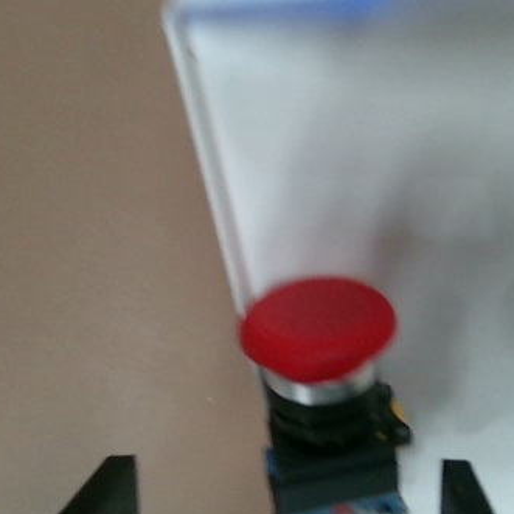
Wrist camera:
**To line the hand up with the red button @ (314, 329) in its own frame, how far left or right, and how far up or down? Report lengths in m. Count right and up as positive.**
0.004, 0.024

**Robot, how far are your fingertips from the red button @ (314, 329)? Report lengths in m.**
0.083

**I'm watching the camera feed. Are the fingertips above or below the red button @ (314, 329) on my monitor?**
below

